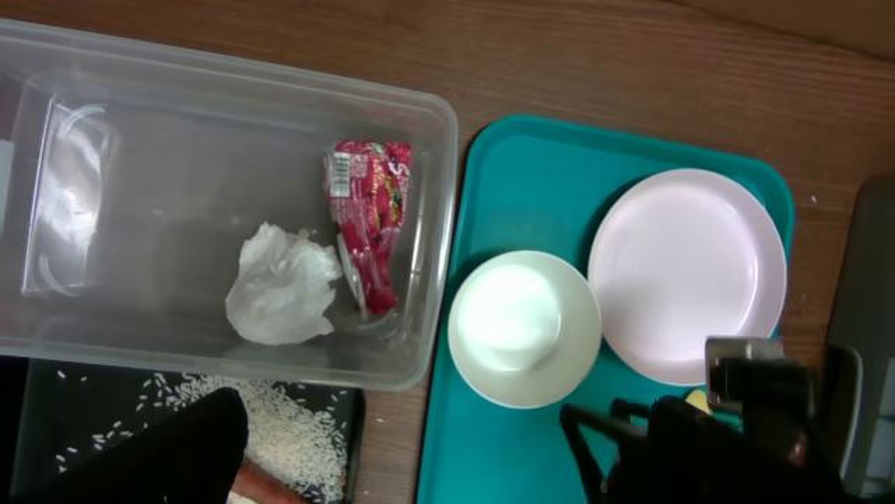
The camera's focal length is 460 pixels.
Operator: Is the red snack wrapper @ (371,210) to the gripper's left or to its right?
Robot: left
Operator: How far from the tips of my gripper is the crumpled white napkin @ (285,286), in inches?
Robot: around 9.9 inches
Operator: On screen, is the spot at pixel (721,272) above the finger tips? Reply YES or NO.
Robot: YES
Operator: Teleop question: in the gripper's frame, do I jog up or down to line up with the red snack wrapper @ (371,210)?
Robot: down
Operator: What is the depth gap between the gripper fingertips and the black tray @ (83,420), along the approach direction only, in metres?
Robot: around 0.190 metres
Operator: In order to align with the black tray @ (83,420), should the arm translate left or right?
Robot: left
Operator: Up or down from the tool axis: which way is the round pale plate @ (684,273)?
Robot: down
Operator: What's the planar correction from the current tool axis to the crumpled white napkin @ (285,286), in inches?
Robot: 4.5 inches left and 3.5 inches down
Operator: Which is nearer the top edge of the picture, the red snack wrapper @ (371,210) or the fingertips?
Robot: the red snack wrapper @ (371,210)
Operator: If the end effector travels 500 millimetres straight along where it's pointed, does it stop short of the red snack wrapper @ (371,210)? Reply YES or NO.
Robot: NO
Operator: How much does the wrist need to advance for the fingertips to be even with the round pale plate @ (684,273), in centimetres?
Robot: around 29.2 centimetres
